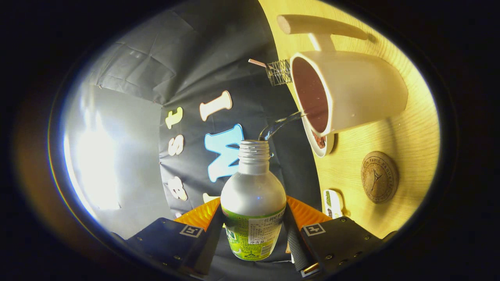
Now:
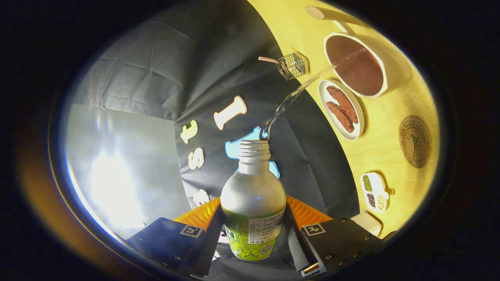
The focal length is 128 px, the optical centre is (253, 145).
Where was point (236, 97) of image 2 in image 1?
[225, 92]
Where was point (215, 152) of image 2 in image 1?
[194, 142]
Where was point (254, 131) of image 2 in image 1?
[235, 127]
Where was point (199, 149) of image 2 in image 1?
[180, 136]
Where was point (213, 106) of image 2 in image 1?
[201, 96]
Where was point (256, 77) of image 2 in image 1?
[249, 74]
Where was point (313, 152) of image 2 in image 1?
[285, 157]
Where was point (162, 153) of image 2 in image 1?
[145, 135]
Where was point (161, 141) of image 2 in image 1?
[146, 124]
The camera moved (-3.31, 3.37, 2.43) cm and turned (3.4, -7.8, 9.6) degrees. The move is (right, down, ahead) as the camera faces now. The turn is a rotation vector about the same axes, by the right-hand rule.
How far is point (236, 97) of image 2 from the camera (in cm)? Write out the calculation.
Same point in image 1: (225, 92)
Lens distortion: too large to triangulate
Estimated depth: about 84.6 cm
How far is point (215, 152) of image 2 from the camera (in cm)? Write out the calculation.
Same point in image 1: (194, 142)
Lens distortion: too large to triangulate
Estimated depth: about 88.4 cm
